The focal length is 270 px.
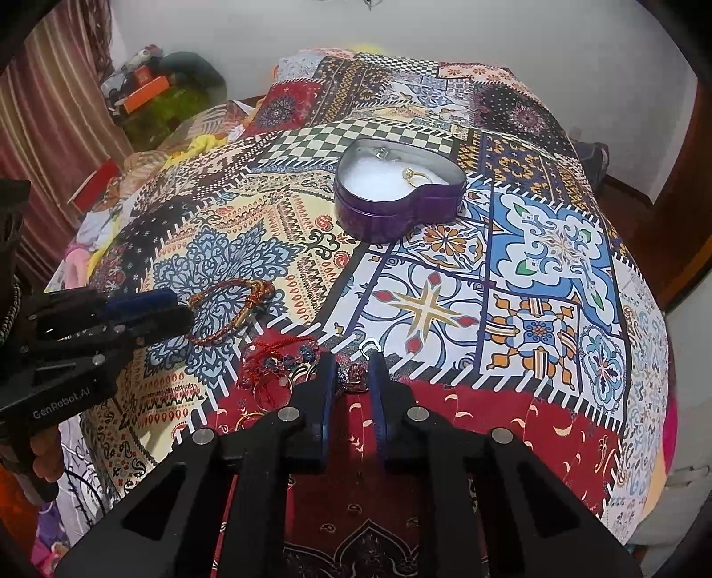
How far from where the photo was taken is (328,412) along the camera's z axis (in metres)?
0.082

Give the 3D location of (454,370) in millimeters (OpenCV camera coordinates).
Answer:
(49, 35, 117)

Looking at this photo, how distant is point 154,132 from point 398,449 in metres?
1.835

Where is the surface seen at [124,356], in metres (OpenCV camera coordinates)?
(-0.110, 0.031, 0.100)

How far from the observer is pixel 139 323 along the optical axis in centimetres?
11.9

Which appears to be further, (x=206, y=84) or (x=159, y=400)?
(x=206, y=84)

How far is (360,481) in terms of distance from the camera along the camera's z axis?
0.087 metres

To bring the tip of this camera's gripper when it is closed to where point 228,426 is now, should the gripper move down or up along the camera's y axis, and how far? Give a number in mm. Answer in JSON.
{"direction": "down", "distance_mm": 28}

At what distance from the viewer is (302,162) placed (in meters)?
0.255

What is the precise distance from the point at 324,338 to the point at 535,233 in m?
0.186

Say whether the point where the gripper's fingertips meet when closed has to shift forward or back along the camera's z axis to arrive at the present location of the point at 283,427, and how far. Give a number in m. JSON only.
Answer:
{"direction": "back", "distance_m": 0.058}

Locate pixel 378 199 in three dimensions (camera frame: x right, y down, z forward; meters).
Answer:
(0.020, -0.058, 0.162)

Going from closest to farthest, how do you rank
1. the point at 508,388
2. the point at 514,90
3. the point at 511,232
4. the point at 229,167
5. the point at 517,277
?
the point at 508,388 → the point at 517,277 → the point at 511,232 → the point at 229,167 → the point at 514,90

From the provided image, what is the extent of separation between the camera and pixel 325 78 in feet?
1.668

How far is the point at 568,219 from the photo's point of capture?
7.36 inches

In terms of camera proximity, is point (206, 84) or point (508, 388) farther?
point (206, 84)

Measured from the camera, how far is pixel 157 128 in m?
1.081

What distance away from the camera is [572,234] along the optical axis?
17.8cm

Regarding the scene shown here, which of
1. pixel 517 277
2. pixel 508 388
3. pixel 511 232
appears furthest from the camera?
pixel 511 232

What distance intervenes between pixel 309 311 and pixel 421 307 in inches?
2.41

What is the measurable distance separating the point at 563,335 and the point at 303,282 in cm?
15.6

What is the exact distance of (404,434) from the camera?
7.1cm

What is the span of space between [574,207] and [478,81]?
0.565 metres

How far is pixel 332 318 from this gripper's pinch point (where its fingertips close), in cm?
3.1

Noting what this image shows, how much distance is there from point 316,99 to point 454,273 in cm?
56.8

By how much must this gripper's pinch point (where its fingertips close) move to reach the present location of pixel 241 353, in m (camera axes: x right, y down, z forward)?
(-0.059, -0.004, 0.012)

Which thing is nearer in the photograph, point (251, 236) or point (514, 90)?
point (251, 236)
